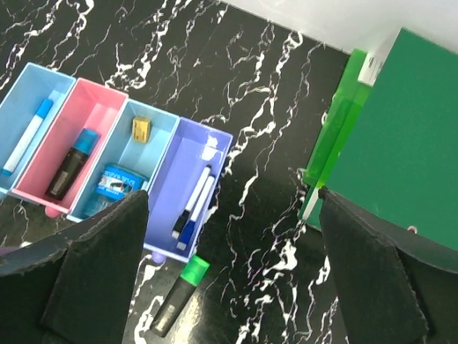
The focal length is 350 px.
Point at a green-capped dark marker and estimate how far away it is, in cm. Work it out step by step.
Pixel: (179, 294)
Edges: (154, 333), (202, 259)
Size in the image = √((202 − 154)² + (333 − 259)²) = 88 px
Actual size ≈ 10.6 cm
Depth = focal length × actual size ÷ size in the image = 350 × 10.6 ÷ 88 = 42.2 cm
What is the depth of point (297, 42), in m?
0.587
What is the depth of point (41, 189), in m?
0.457
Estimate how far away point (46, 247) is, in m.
0.087
